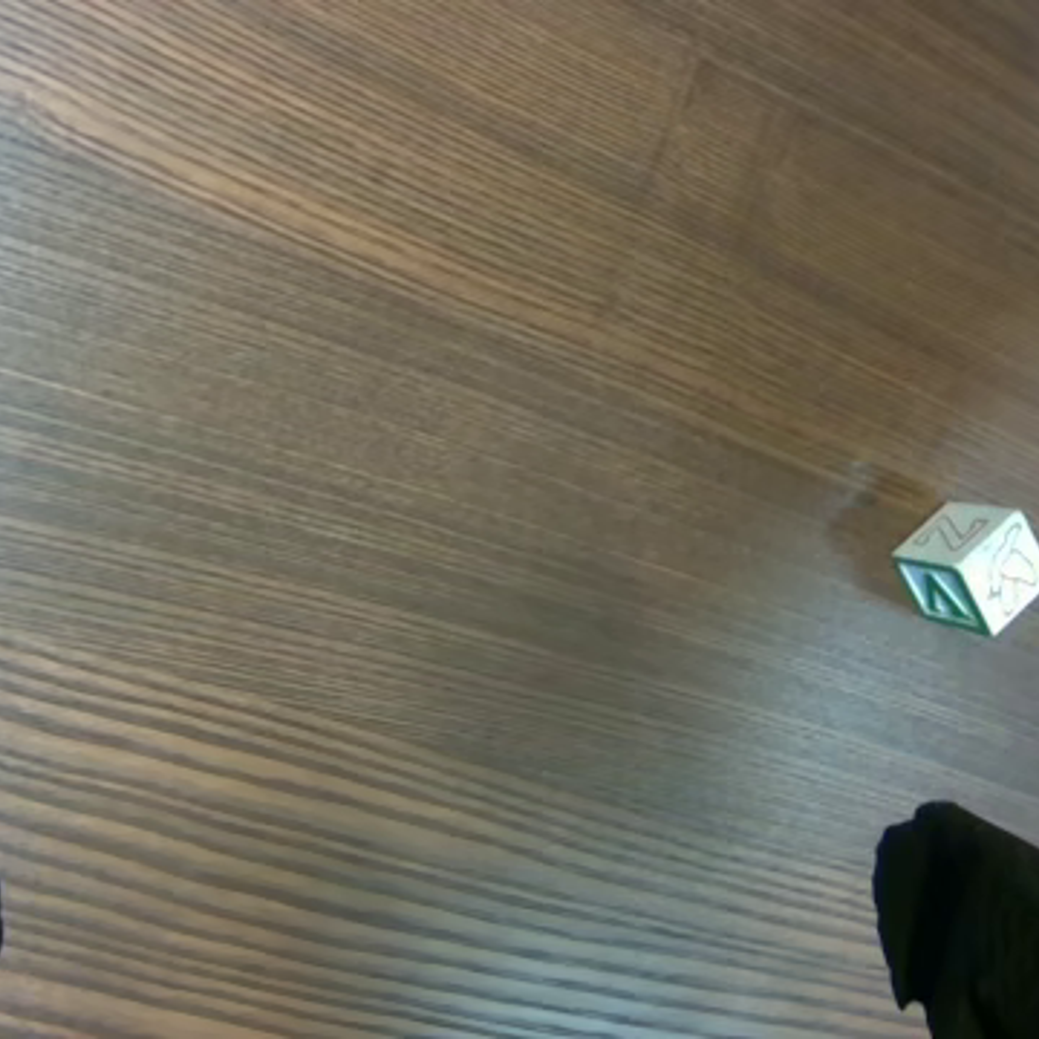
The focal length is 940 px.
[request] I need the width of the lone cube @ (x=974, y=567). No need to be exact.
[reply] I'd put it at 4 centimetres.
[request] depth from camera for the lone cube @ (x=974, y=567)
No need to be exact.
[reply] I'd estimate 29 centimetres.
